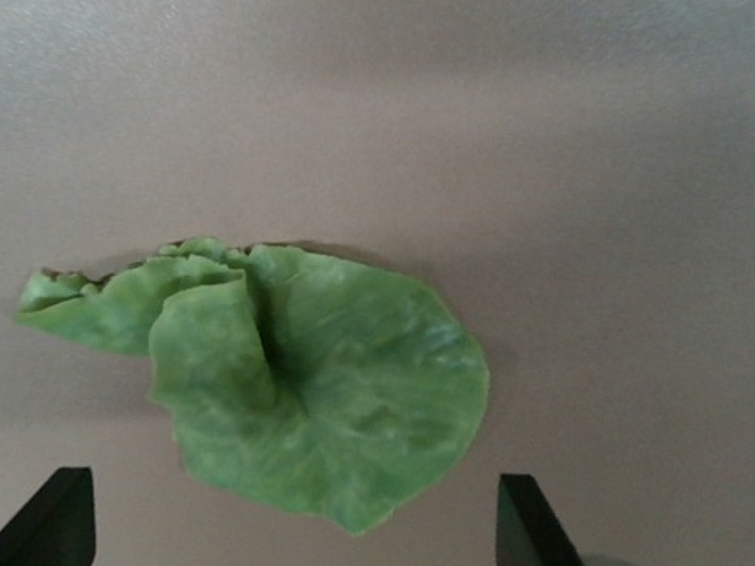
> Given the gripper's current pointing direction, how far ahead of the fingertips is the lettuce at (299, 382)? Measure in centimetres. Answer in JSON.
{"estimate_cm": 6.1}
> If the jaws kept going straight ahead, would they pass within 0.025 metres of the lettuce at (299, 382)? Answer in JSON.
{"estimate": true}
